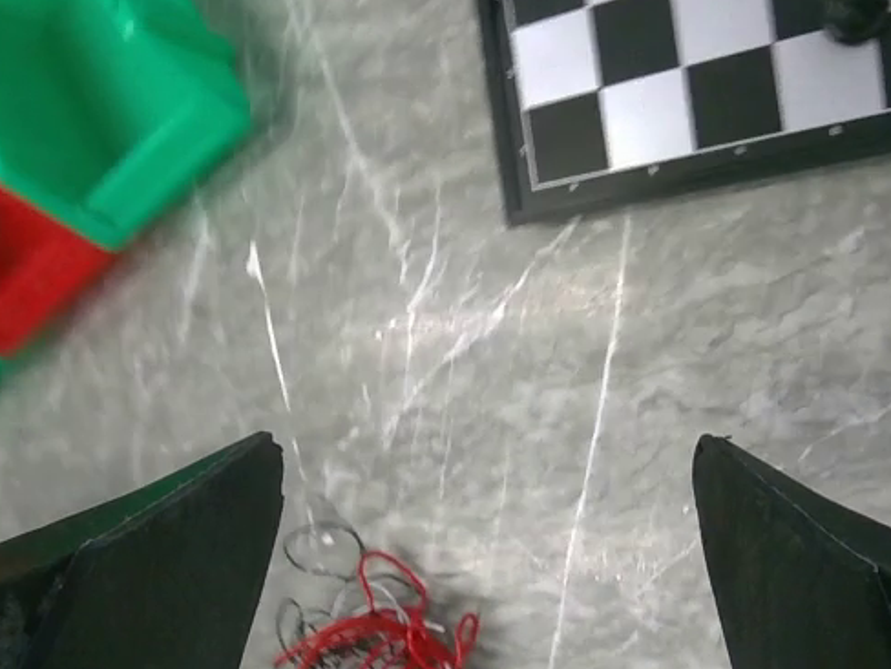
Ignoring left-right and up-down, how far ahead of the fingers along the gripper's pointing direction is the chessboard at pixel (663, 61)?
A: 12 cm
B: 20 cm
B

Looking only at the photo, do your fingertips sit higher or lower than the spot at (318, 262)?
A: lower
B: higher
A

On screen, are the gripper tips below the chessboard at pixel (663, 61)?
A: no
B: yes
B

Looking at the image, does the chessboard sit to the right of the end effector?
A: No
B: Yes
B

